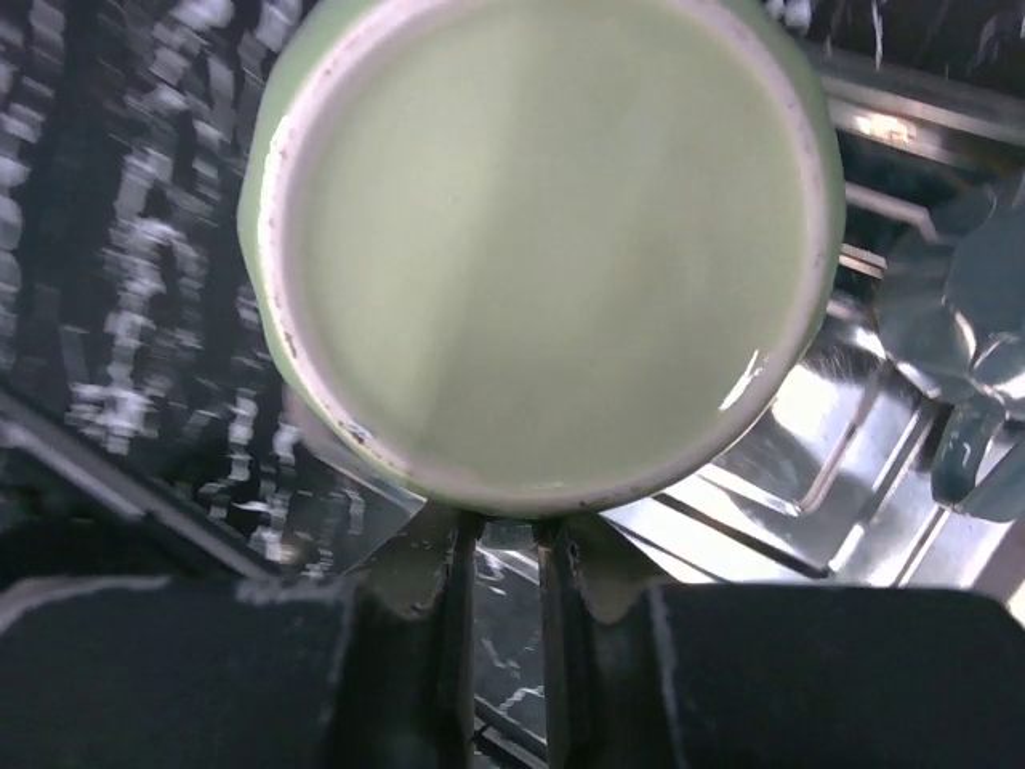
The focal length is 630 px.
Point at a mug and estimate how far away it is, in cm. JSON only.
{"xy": [952, 289], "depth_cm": 17.6}
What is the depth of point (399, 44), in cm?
6.7
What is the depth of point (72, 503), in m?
0.427
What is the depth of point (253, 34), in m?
0.341
